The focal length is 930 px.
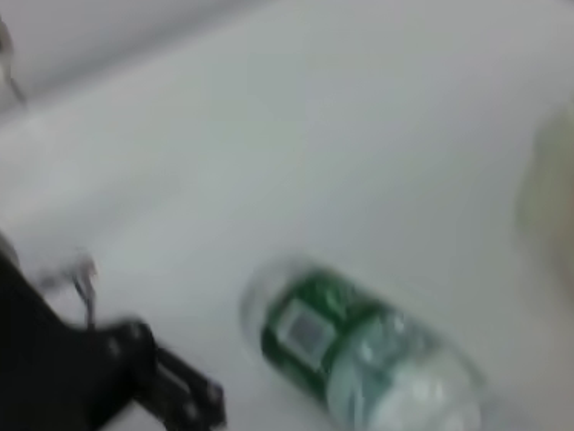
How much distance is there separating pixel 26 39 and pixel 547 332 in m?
0.567

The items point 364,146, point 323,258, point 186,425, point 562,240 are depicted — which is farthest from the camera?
point 364,146

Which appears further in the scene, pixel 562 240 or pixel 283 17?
pixel 283 17

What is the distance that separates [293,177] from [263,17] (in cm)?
26.6

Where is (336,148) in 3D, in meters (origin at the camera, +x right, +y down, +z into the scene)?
(0.035, -0.047, 0.647)

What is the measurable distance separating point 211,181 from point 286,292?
0.751ft

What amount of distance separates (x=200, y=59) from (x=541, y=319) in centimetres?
45.5

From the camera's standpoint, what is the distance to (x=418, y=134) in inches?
24.75

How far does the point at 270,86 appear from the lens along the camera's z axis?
744 mm

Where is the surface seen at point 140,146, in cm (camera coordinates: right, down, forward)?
(-11.5, -5.4, 73.7)

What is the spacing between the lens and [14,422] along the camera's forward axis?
0.322 metres

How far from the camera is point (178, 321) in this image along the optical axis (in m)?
0.555

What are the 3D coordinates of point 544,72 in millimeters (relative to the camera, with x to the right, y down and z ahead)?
(176, -98, 636)

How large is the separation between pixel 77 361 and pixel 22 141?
1.650 ft

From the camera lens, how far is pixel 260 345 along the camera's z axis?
45.9 cm

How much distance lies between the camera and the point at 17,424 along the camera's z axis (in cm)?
32.2

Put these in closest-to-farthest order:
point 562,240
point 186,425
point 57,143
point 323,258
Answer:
point 186,425
point 562,240
point 323,258
point 57,143

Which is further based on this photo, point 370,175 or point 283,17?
point 283,17

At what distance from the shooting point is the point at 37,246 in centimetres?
66.9

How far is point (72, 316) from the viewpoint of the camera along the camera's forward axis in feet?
1.939

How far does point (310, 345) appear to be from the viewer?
426 millimetres

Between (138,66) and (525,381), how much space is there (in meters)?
0.524

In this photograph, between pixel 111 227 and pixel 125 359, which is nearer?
pixel 125 359
